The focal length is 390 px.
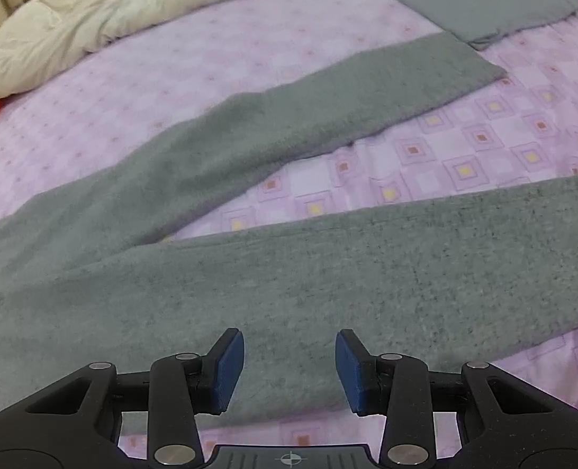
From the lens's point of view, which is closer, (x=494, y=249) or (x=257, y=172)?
(x=494, y=249)

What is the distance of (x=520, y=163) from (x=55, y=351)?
1.609 feet

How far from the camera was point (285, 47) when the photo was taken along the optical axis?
536mm

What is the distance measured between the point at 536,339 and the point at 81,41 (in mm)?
1025

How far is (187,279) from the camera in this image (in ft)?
1.125

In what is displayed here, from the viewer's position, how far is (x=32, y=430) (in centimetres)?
5.5

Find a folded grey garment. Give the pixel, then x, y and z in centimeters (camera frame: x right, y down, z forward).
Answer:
[487,4], at (29.9, -35.4, 46.9)

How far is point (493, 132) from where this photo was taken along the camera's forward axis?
350mm

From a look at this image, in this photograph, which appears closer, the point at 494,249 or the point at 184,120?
the point at 494,249

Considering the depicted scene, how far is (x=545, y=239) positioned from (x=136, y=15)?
0.895 m

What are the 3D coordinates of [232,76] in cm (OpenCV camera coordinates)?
(-8.0, -22.5, 52.6)

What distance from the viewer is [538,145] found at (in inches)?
12.86

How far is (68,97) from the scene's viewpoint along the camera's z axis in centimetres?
68.9

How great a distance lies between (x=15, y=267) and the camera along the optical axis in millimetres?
402

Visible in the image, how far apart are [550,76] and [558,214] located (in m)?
0.224

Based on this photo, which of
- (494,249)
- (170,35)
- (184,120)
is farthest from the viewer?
(170,35)

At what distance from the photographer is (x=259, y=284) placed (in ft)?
1.067

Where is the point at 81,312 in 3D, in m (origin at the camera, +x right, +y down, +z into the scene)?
(-0.208, 0.076, 0.350)
